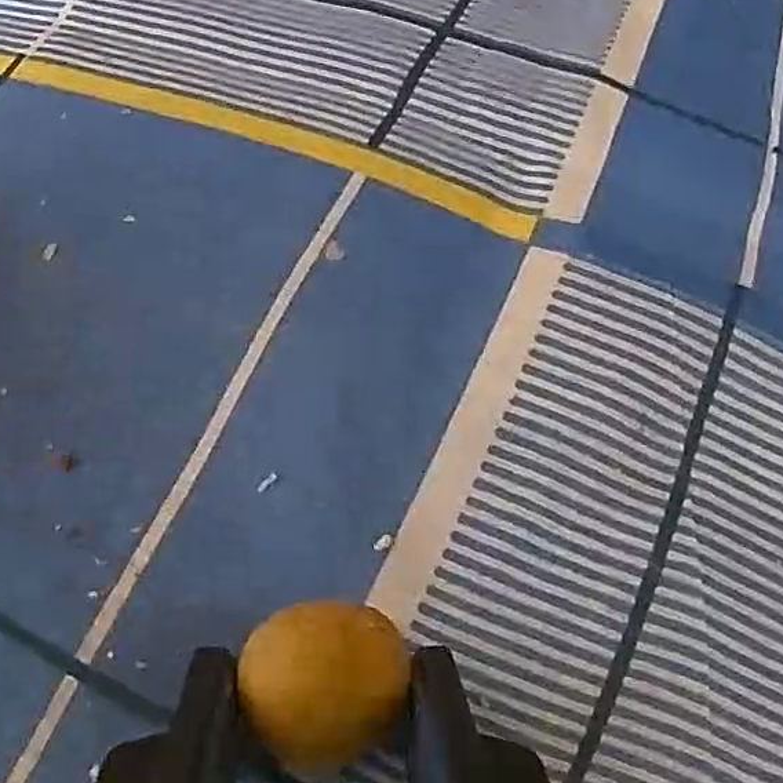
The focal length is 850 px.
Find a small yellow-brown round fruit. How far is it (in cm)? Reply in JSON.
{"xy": [321, 680], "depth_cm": 10.7}
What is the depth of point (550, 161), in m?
0.161
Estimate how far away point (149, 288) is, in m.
0.155
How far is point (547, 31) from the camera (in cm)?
17.6
